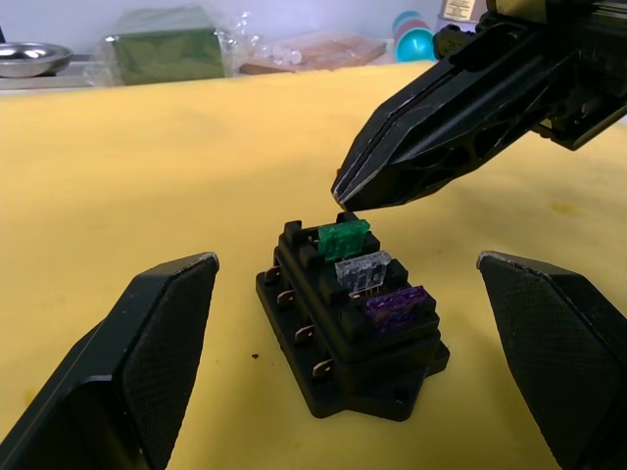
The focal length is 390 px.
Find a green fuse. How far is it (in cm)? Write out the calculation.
Pixel: (340, 239)
Edges: (318, 245), (364, 236)
Apparent size = sqrt((364 - 318)^2 + (245 - 236)^2) = 47 px
Physical size: about 1.6 cm
Distance from the camera = focal length * physical size / apparent size = 390 * 1.6 / 47 = 13.3 cm
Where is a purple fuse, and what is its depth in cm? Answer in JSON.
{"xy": [390, 310], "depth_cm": 10.9}
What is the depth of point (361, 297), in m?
0.124
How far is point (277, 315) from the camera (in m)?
0.140
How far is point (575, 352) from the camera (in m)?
0.067
